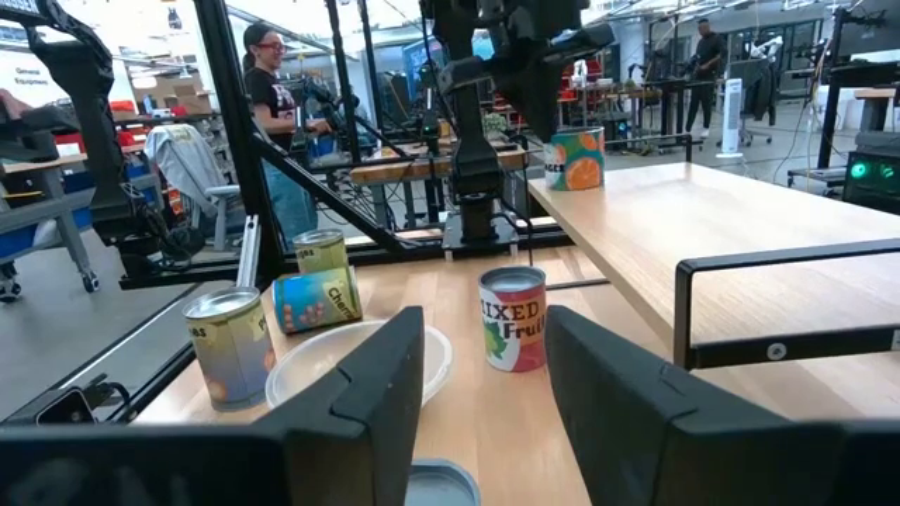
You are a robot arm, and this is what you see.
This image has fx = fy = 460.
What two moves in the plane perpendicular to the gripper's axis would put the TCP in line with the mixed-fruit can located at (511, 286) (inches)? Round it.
Right 2 inches; down 5 inches.
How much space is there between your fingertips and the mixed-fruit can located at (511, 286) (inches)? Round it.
About 13 inches.
